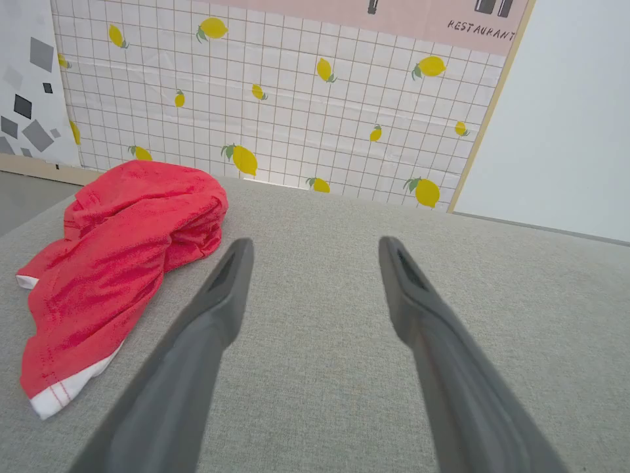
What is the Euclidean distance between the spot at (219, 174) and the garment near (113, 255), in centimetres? 86.5
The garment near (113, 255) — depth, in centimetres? 25.2
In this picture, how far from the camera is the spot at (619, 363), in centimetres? 29.8
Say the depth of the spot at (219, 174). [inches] 42.2
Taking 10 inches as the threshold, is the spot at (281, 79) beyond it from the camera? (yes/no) Yes
